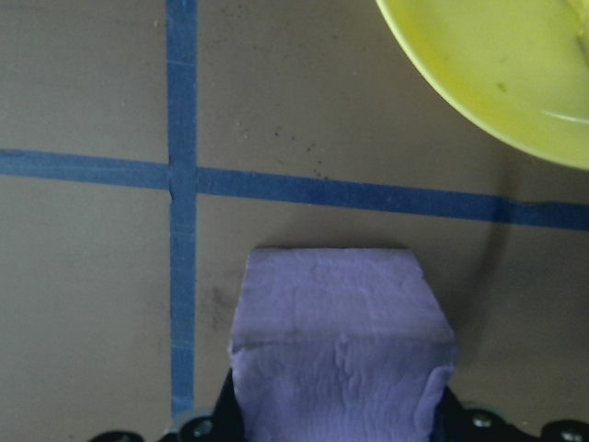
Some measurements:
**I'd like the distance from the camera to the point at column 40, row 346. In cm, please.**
18.5

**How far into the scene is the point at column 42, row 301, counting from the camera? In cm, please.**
17.7

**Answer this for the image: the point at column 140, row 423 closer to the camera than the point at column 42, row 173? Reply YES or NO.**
NO.

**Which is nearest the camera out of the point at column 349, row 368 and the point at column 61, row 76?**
point at column 349, row 368

